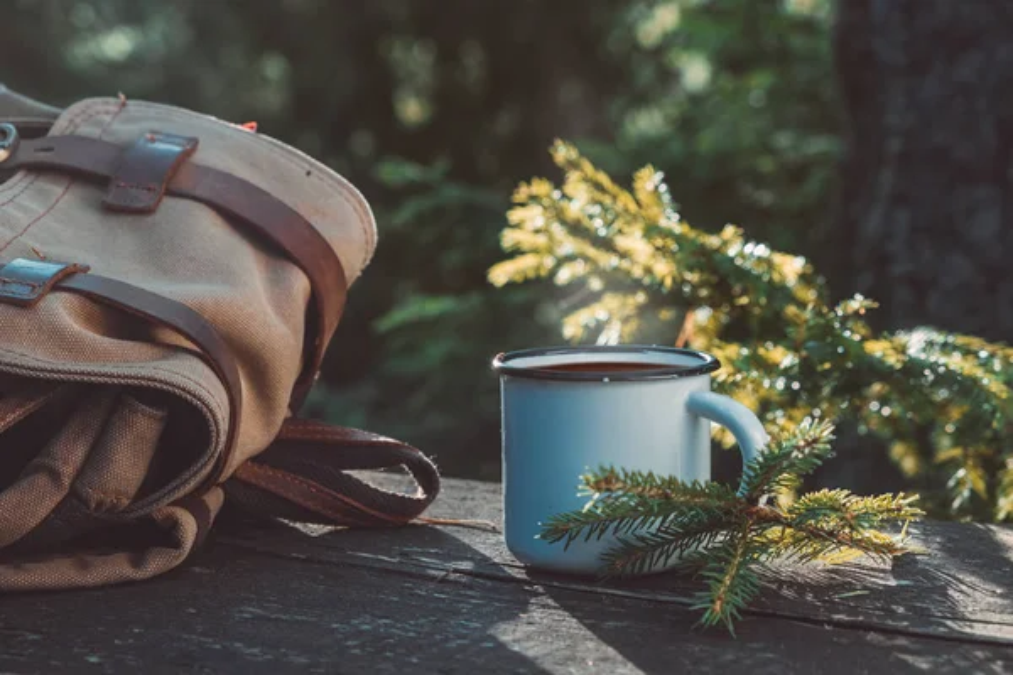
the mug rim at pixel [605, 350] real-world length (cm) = 9
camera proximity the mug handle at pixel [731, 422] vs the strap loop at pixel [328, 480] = mug handle
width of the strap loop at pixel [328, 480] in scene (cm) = 4
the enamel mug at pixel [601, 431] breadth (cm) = 9
